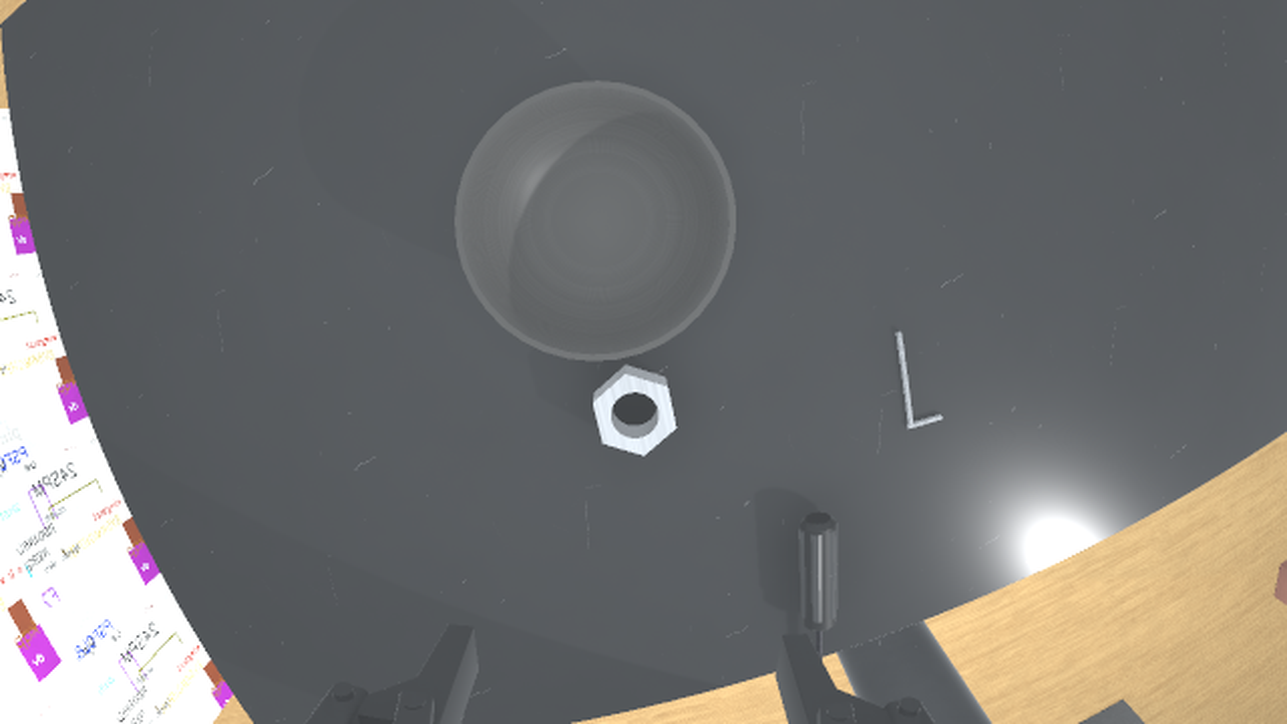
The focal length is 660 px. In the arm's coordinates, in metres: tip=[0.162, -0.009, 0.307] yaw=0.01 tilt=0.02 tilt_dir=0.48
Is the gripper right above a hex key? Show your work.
Hex key: at (905, 389)
Spot straight below the gripper: (627, 399)
Error right in the image ≈ 0.156 m
Error up in the image ≈ 0.009 m
Image right, in the arm's axes = (cos(yaw), sin(yaw)) = (cos(0.01), sin(0.01)) = (1.000, 0.010)
Image up, in the arm's axes = (-sin(yaw), cos(yaw)) = (-0.010, 1.000)
Move = error right · image right + error up · image up = 0.156 · (1.000, 0.010) + 0.009 · (-0.010, 1.000) = (0.156, 0.011) m
New position = tip + move = (0.162, -0.009) + (0.156, 0.011) = (0.318, 0.002) m
Distance to move = √(0.156² + 0.011²) = 0.156 m
Lined up (within 0.02 m)? 0.156 ≥ 0.02, so no
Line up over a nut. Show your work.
Nut: at (628, 433)
Spot straight below the gripper: (627, 399)
Error right in the image ≈ 0.002 m
Error up in the image ≈ -0.015 m
Image right, in the arm's axes = (cos(yaw), sin(yaw)) = (cos(0.01), sin(0.01)) = (1.000, 0.010)
Image up, in the arm's axes = (-sin(yaw), cos(yaw)) = (-0.010, 1.000)
Move = error right · image right + error up · image up = 0.002 · (1.000, 0.010) + (-0.015) · (-0.010, 1.000) = (0.002, -0.015) m
New position = tip + move = (0.162, -0.009) + (0.002, -0.015) = (0.164, -0.024) m
Distance to move = √(0.002² + (-0.015)²) = 0.015 m
Lined up before moving (within 0.02 m)? 0.015 < 0.02, so yes
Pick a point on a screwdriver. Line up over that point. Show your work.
Screwdriver: at (819, 574)
Spot straight below the gripper: (627, 399)
Error right in the image ≈ 0.112 m
Error up in the image ≈ -0.095 m
Image right, in the arm's axes = (cos(yaw), sin(yaw)) = (cos(0.01), sin(0.01)) = (1.000, 0.010)
Image up, in the arm's axes = (-sin(yaw), cos(yaw)) = (-0.010, 1.000)
Move = error right · image right + error up · image up = 0.112 · (1.000, 0.010) + (-0.095) · (-0.010, 1.000) = (0.113, -0.094) m
New position = tip + move = (0.162, -0.009) + (0.113, -0.094) = (0.275, -0.103) m
Distance to move = √(0.113² + (-0.094)²) = 0.147 m
Lined up before moving (within 0.02 m)? 0.147 ≥ 0.02, so no
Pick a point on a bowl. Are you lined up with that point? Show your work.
Bowl: at (596, 220)
Spot straight below the gripper: (627, 399)
Error right in the image ≈ -0.018 m
Error up in the image ≈ 0.093 m
Image right, in the arm's axes = (cos(yaw), sin(yaw)) = (cos(0.01), sin(0.01)) = (1.000, 0.010)
Image up, in the arm's axes = (-sin(yaw), cos(yaw)) = (-0.010, 1.000)
Move = error right · image right + error up · image up = -0.018 · (1.000, 0.010) + 0.093 · (-0.010, 1.000) = (-0.019, 0.093) m
New position = tip + move = (0.162, -0.009) + (-0.019, 0.093) = (0.143, 0.084) m
Distance to move = √((-0.019)² + 0.093²) = 0.095 m
Lined up (within 0.02 m)? 0.095 ≥ 0.02, so no
